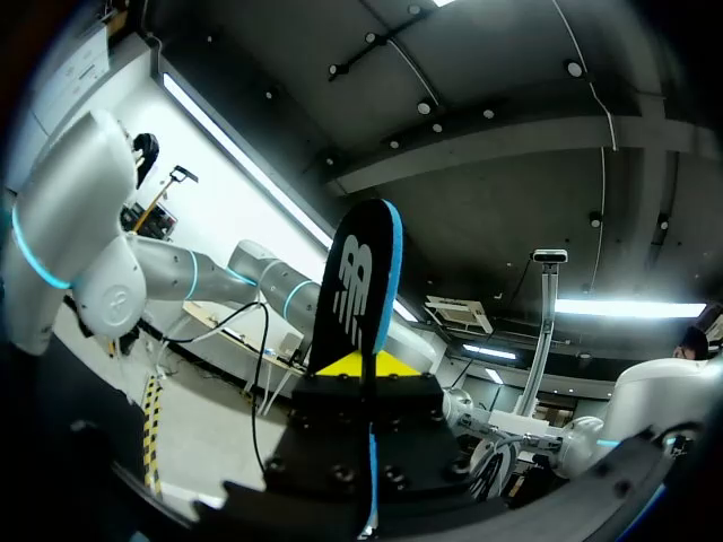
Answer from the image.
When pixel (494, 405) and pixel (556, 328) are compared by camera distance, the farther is pixel (494, 405).
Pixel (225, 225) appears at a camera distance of 8.6 ft.
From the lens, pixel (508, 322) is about 12.8 ft away.
